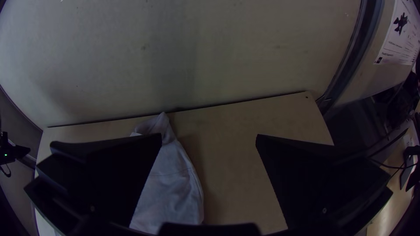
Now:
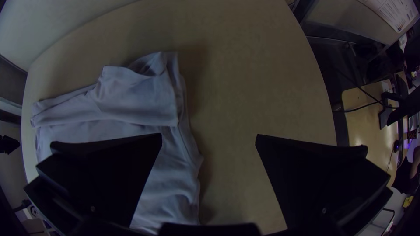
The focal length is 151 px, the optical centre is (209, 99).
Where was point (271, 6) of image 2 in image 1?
[305, 125]
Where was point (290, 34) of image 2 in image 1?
hidden
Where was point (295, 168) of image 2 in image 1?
on the gripper
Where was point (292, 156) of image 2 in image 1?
on the gripper
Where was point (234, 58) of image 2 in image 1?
[263, 209]
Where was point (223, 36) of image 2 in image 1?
[253, 185]
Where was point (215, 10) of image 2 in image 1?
[244, 146]
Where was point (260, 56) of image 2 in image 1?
hidden
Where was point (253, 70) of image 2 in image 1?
[280, 218]
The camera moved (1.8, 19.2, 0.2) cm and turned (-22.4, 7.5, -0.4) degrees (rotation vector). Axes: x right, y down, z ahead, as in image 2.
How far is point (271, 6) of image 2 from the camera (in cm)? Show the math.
In image 1: (305, 125)
Lens distortion: too large to triangulate
Depth by eye ≈ 32.9 cm
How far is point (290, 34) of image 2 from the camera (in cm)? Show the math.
In image 1: hidden, so can't triangulate
Depth by eye ≈ 30.4 cm
